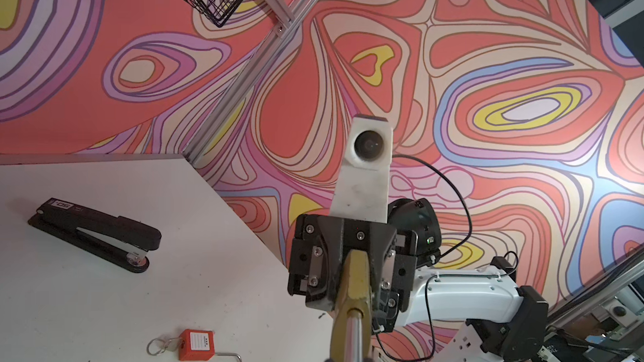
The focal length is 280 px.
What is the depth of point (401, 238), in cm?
23.7
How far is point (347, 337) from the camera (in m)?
0.106
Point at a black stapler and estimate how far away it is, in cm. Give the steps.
Position in the image: (118, 239)
Opposite edges: (85, 250), (103, 212)
Size in the image = sqrt((103 - 85)^2 + (250 - 212)^2) = 42 px
Actual size ≈ 6.1 cm
Distance from the camera = focal length * actual size / size in the image = 280 * 6.1 / 42 = 40.7 cm
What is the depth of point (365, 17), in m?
0.705
